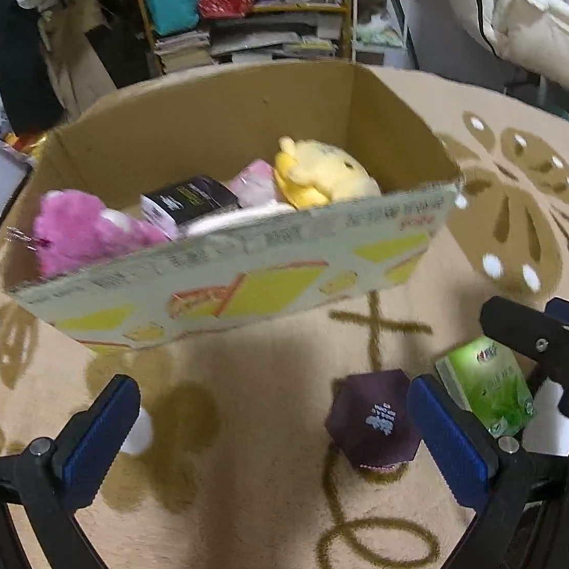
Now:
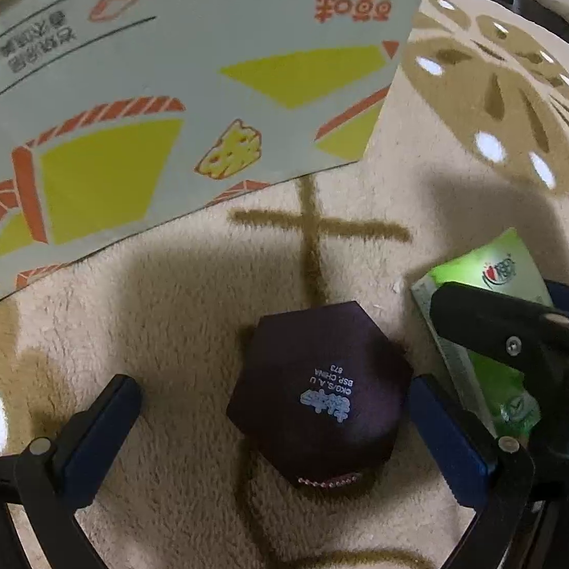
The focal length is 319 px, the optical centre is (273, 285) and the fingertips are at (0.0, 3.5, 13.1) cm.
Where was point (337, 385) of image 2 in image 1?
[386, 414]
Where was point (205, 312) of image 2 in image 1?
[313, 368]
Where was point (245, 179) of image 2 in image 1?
[342, 294]
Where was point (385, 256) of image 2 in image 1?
[417, 343]
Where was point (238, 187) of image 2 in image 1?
[337, 298]
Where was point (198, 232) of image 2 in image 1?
[310, 321]
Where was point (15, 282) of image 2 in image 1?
[176, 336]
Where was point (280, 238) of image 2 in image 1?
[357, 330]
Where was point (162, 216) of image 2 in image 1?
[290, 310]
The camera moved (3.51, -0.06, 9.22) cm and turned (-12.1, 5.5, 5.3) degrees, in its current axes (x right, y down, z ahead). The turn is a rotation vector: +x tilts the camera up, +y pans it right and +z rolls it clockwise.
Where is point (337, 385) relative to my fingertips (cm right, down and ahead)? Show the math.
Same point in image 1: (386, 414)
Lens distortion: too large to triangulate
Depth ≈ 10.8 cm
Right of the camera ≈ 2.3 cm
Down from the camera ≈ 3.6 cm
From the fingertips = (right, down, depth) - fingertips = (2.3, 3.6, 10.8) - (0.0, 3.5, 13.1) = (2.3, 0.1, -2.3) cm
Is that point where the fingertips would close? maybe
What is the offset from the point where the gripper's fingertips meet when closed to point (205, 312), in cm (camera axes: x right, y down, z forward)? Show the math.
Same point in image 1: (313, 368)
Lens distortion: small
Corrected for the turn = (313, 368) rotated by (12.1, -5.5, -5.3) degrees = (286, 296)
Shift in x = 286 - 205 = 81 px
Pixels from centre = 286 - 273 = 13 px
Depth = (focal length · move right - pixels from centre · move ahead) / shift = (319 · 3.51 - 13 · 9.22) / 81 = (1119.69 - 119.86) / 81 = 999.83 / 81 = 12.3 cm
Right of the camera = (x - centre x) · depth / focal length = (205 - 273) · 12.3 / 319 = -2.6 cm
Down from the camera = (y - centre y) · depth / focal length = (312 - 285) · 12.3 / 319 = 1.0 cm
From the fingertips = (right, down, depth) - fingertips = (-2.6, 1.0, 12.3) - (0.0, 3.5, 13.1) = (-2.6, -2.5, -0.8) cm
Is that point where the fingertips would close? no
